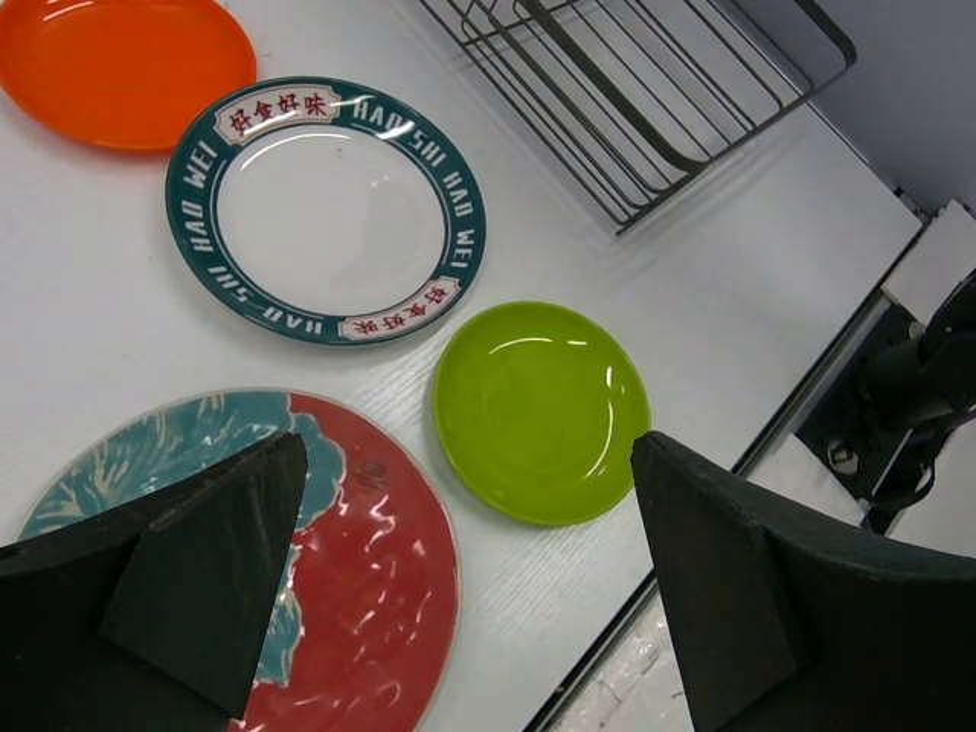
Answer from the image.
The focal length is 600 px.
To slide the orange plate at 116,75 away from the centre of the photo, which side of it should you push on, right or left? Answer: right
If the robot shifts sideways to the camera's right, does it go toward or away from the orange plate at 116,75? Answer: away from
